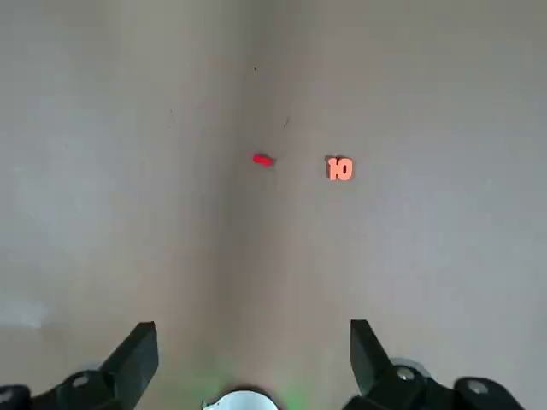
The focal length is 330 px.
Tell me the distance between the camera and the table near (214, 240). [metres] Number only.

0.613

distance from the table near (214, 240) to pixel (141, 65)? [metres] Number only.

0.321

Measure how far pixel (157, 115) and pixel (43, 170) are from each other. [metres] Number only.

0.236

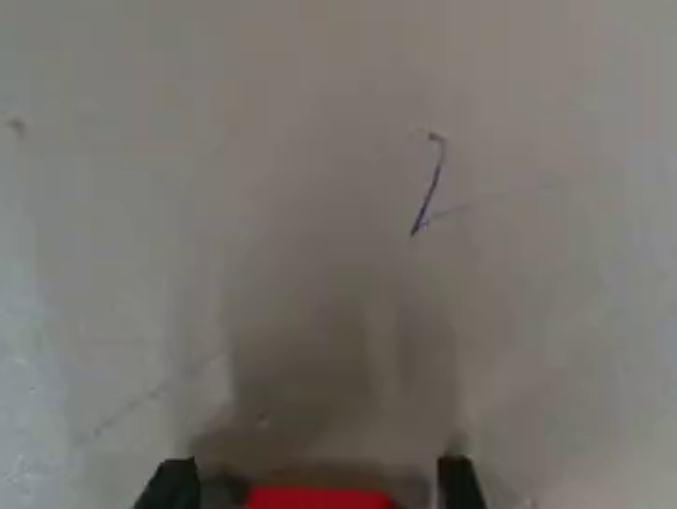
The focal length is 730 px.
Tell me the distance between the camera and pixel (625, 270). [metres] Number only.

0.141

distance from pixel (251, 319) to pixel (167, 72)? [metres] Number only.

0.052

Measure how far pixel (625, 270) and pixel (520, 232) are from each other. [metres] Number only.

0.022

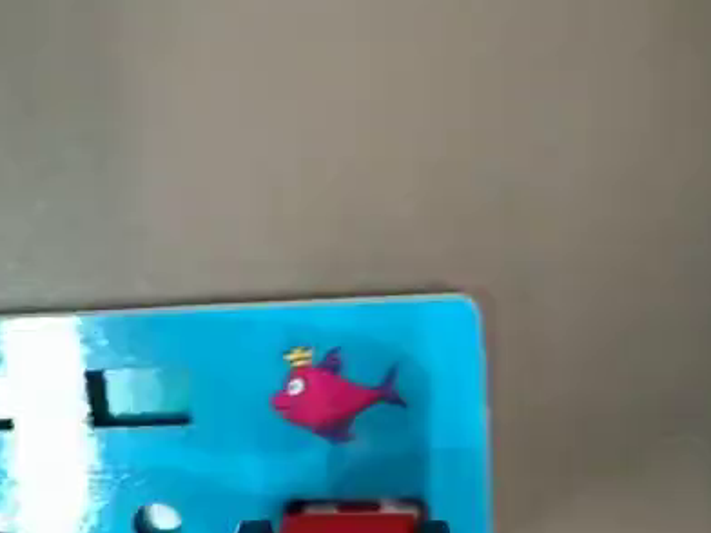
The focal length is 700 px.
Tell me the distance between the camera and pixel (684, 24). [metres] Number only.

0.141

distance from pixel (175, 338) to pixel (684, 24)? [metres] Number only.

0.129

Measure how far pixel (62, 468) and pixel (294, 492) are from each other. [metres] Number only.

0.058

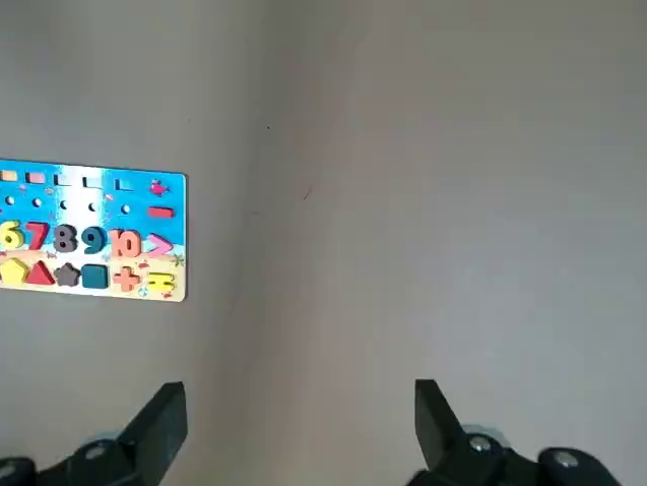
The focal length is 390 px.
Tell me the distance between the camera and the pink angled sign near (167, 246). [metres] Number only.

0.541

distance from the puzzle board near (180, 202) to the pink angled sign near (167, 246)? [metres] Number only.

0.064

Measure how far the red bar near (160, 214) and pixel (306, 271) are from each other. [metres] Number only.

0.212

